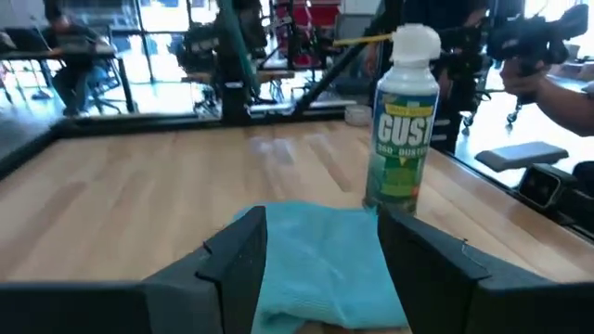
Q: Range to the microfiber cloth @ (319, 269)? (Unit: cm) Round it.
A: 28
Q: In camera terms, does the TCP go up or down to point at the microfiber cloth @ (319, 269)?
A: down
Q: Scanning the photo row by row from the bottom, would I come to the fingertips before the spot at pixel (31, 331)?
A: no
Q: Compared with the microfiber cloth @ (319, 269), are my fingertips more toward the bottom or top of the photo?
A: top
